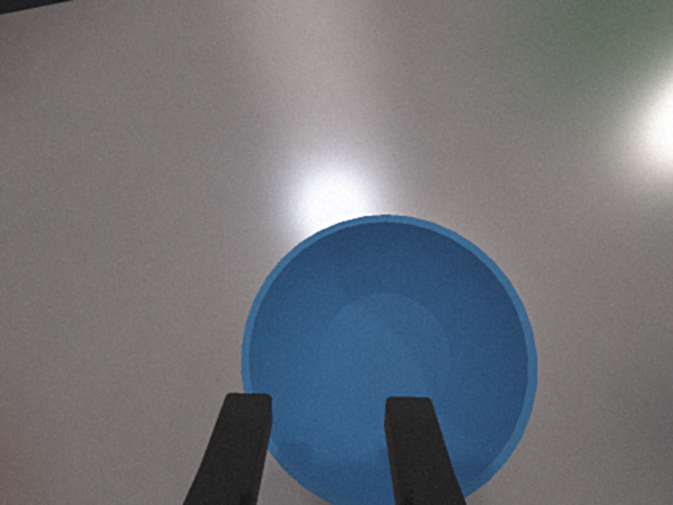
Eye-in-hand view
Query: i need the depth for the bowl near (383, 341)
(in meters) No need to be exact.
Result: about 0.19 meters
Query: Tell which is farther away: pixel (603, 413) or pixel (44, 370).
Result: pixel (44, 370)
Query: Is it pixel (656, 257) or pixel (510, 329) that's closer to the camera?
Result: pixel (510, 329)
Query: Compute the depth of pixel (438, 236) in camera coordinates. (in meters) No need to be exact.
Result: about 0.17 meters
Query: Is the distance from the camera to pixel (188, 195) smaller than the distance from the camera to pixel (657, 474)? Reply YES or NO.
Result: NO
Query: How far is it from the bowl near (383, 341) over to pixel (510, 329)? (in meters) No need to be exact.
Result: about 0.05 meters
